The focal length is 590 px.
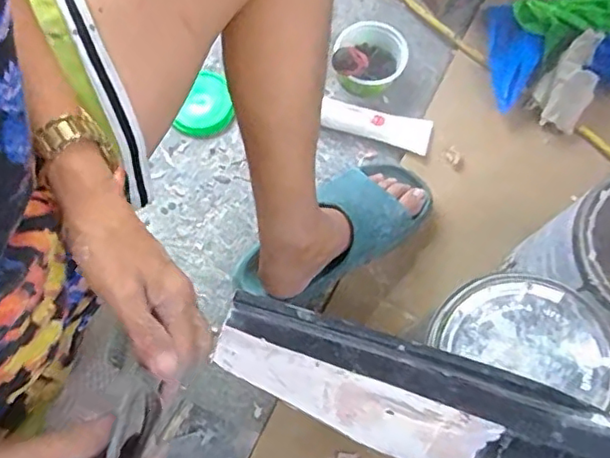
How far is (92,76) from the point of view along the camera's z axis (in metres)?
0.453

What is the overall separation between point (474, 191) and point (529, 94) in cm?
15.2

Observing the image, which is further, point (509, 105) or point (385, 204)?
point (509, 105)

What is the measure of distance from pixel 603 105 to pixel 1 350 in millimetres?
855

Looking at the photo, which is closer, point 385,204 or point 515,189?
point 385,204

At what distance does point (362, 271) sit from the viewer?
0.755 meters

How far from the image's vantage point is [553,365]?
0.524 meters

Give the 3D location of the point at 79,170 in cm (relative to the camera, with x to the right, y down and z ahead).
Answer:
(-13.8, -3.6, 35.4)

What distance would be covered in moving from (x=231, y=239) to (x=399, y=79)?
32.8 centimetres

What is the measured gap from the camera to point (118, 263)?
34.4 centimetres

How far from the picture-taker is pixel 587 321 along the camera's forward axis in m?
0.535

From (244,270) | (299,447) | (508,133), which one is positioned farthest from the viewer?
(508,133)

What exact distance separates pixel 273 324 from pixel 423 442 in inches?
6.00

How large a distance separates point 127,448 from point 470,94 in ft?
2.217

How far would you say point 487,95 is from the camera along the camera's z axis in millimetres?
860

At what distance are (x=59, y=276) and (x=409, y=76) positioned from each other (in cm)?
62.1

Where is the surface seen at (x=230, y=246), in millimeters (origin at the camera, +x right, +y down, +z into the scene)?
(-96, 23, 755)

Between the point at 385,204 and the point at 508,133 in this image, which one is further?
the point at 508,133

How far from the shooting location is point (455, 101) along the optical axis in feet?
2.793

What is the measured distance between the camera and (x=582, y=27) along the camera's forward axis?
79.1 centimetres

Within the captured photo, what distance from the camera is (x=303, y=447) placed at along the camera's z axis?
675mm

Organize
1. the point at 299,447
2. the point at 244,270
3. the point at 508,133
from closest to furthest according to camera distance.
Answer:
the point at 299,447
the point at 244,270
the point at 508,133

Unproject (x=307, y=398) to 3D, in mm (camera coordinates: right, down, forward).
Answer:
(2, 138, 476)
